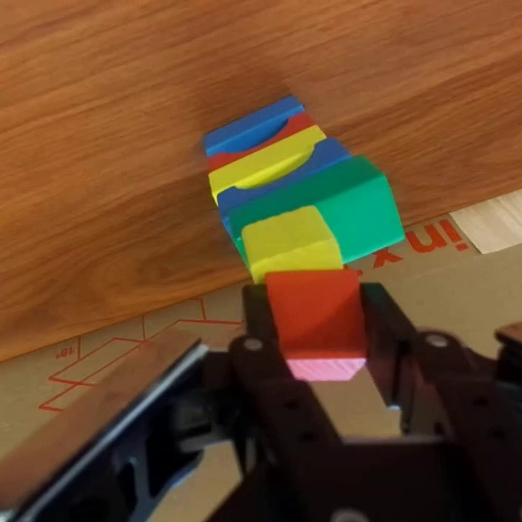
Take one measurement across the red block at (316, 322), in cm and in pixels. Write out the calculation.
Real size ≈ 3.4 cm
Edge pixels: (311, 271), (323, 381)
Size in pixels = √((323 - 311)² + (381 - 271)²) = 111 px
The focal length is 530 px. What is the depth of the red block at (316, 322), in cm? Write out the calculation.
Depth = focal length · real size / size in pixels = 530 · 3.4 / 111 = 16.2 cm
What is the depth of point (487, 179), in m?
0.36
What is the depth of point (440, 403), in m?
0.10
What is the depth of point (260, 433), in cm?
9.7
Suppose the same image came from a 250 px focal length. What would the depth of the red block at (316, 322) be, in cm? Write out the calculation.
Depth = focal length · real size / size in pixels = 250 · 3.4 / 111 = 7.7 cm
